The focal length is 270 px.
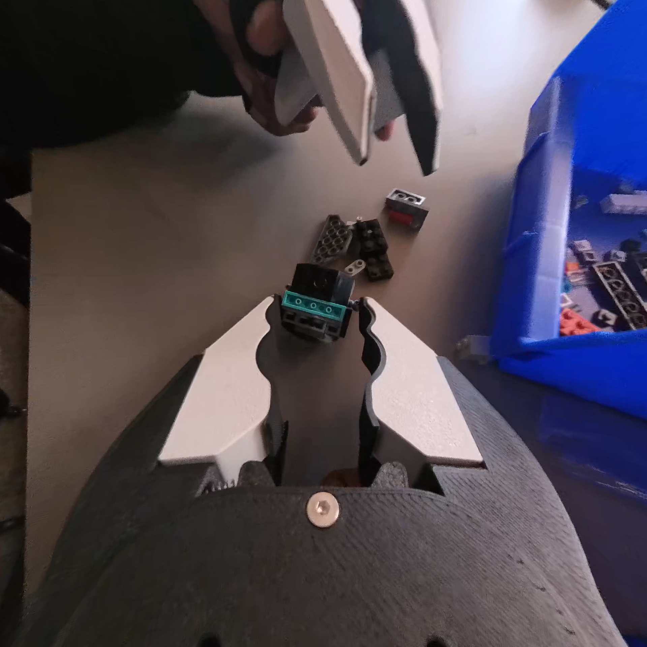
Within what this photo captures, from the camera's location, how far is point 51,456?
147mm

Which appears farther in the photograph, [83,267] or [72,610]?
[83,267]

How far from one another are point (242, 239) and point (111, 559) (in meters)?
0.182

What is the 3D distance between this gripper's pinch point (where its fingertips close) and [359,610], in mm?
127

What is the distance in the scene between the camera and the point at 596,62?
0.167m

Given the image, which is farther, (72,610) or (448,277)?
(448,277)

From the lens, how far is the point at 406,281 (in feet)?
0.598

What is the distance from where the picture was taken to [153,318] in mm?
175

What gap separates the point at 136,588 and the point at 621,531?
20.4cm

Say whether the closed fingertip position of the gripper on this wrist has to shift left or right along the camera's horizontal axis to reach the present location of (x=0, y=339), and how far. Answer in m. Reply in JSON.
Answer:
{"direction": "left", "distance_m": 0.211}

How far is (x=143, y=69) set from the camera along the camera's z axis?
0.206 metres

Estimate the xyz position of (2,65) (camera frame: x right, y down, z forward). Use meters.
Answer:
(-0.222, -0.178, 0.188)

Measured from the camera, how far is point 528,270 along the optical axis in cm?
12.6

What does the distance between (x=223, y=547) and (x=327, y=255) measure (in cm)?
16.3

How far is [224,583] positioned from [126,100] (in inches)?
12.78

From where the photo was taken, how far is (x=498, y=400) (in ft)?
0.507

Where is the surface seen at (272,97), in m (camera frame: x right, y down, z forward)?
(-0.033, -0.144, 0.173)

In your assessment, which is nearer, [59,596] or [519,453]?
[59,596]

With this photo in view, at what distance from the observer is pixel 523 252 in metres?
0.136

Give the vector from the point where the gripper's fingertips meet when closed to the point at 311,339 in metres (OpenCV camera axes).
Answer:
(-0.006, 0.025, 0.010)

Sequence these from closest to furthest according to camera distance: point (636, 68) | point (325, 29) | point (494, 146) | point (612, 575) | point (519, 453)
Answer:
point (519, 453)
point (325, 29)
point (612, 575)
point (636, 68)
point (494, 146)

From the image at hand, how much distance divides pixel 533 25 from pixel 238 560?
0.484m

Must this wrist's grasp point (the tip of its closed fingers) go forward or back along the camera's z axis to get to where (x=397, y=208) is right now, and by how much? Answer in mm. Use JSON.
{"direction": "forward", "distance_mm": 38}

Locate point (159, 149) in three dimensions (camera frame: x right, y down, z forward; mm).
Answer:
(-138, -146, 228)

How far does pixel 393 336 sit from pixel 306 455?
0.086 m

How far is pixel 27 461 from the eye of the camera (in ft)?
0.479

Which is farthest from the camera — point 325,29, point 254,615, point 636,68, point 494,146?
point 494,146
